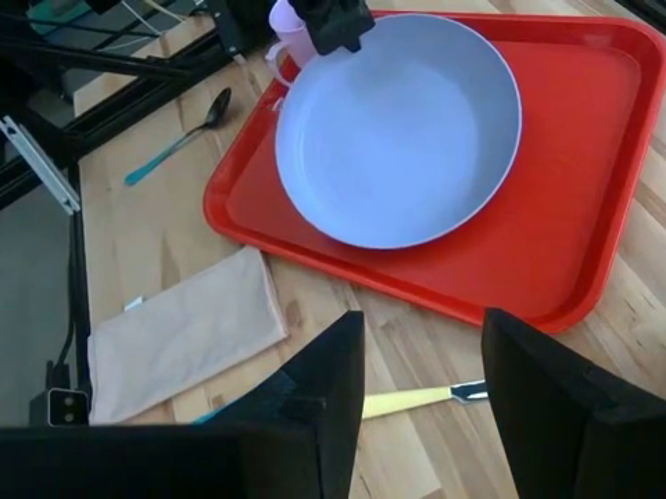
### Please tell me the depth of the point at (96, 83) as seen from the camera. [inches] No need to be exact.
32 inches

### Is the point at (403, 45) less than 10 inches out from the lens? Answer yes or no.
no

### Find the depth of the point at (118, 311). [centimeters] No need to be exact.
57 centimeters

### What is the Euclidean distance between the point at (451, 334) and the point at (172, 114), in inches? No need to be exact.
22 inches

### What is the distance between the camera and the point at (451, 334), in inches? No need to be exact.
15 inches

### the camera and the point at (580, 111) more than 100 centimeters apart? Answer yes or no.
no

